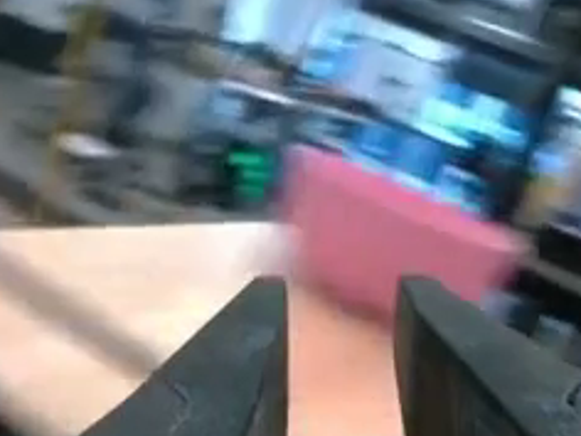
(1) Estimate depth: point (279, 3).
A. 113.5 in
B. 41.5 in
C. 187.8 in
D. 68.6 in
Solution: C.
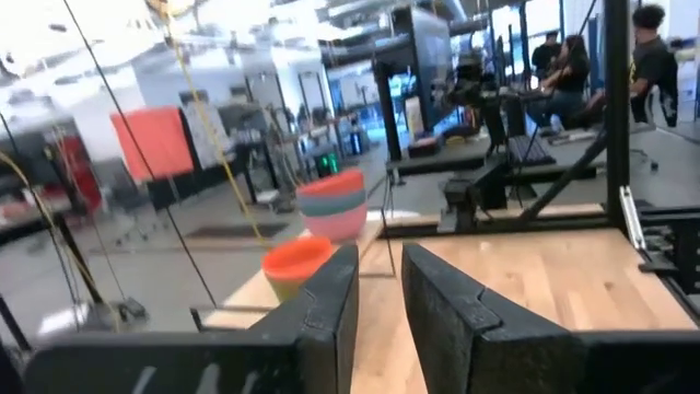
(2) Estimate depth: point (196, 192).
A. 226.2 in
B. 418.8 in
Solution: A.
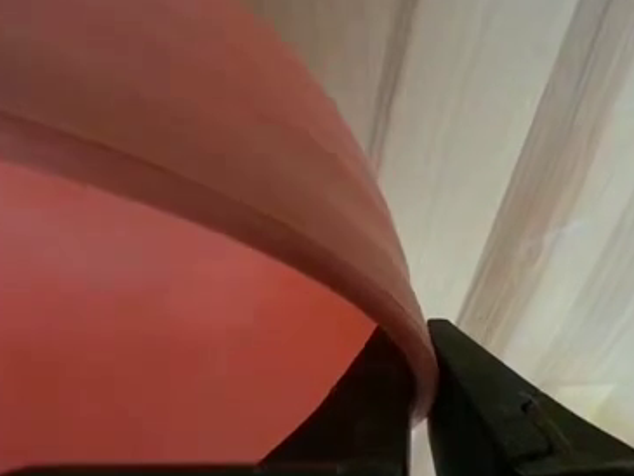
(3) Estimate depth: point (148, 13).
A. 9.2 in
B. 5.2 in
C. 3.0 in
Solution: C.
